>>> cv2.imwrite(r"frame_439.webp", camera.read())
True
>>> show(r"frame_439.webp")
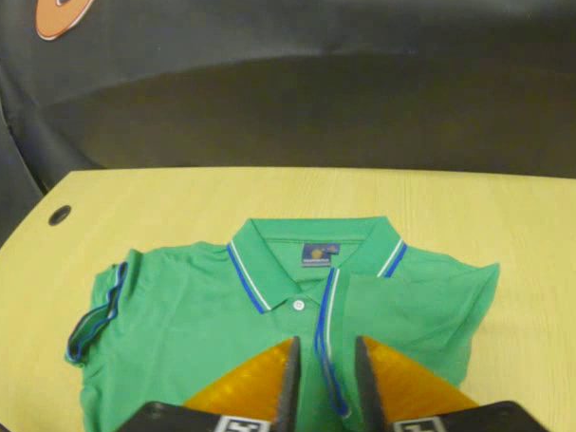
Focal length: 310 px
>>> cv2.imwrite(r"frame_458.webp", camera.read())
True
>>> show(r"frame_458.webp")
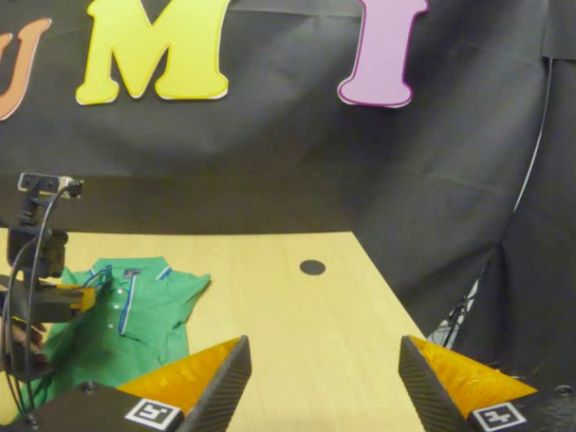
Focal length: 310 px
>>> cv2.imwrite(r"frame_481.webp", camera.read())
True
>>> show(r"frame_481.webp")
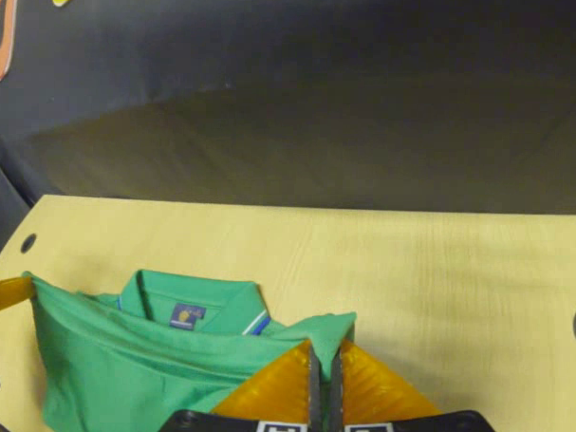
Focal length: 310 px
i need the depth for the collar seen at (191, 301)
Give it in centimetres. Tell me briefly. 27.2 cm, roughly.
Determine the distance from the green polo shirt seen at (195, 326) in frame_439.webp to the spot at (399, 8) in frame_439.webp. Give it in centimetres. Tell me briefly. About 36.6 cm, straight-line.
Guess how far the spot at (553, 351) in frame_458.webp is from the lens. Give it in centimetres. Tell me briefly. It's about 41.8 cm away.
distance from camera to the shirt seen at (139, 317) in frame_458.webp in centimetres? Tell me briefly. I'd estimate 43.5 cm.
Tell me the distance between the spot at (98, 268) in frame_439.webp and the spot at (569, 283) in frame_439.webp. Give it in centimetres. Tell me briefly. ~52.2 cm
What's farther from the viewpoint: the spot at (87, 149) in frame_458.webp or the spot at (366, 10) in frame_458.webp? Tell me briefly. The spot at (87, 149) in frame_458.webp, I'd say.
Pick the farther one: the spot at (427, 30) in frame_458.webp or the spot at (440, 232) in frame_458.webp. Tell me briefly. I think the spot at (440, 232) in frame_458.webp.
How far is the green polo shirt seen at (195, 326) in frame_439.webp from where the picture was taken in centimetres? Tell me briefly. About 24.5 cm from the camera.
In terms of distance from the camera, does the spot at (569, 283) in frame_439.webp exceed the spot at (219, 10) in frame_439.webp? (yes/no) no
